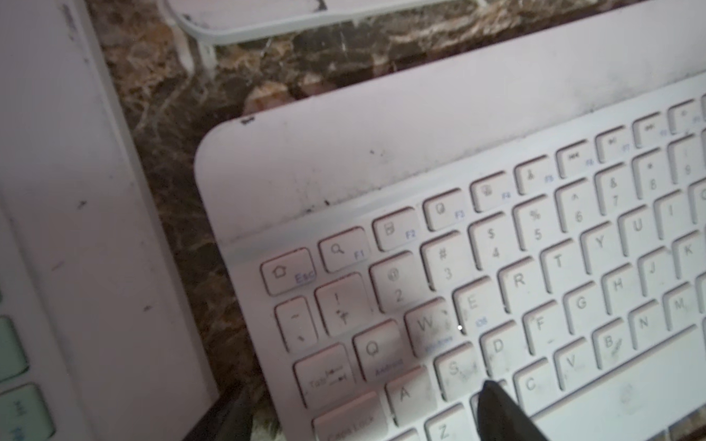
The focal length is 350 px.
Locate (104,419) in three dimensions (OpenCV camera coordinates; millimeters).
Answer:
(-63, 47, 94)

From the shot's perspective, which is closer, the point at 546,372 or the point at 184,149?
the point at 184,149

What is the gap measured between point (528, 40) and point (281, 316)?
112 mm

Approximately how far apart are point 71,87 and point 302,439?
0.11m

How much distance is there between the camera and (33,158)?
8.3cm

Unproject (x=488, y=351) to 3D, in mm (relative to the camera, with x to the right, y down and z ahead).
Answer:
(46, 41, 121)

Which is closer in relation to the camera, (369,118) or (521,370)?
(369,118)

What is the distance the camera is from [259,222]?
0.10 meters

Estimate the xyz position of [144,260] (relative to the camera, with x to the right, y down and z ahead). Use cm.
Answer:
(-5.3, 0.9, 9.3)

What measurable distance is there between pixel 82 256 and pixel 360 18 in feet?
0.30

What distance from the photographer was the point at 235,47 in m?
0.09

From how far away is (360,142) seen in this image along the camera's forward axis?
103mm

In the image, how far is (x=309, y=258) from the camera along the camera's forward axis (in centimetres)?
10.5

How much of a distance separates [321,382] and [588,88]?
12.6 centimetres

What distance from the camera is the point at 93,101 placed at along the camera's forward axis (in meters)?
0.09

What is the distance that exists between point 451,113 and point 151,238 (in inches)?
3.57

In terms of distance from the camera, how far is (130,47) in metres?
0.09

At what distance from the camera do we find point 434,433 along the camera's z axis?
121mm

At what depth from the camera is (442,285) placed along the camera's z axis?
0.12 metres

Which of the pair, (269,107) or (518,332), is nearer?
(269,107)

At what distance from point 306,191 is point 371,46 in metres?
0.04
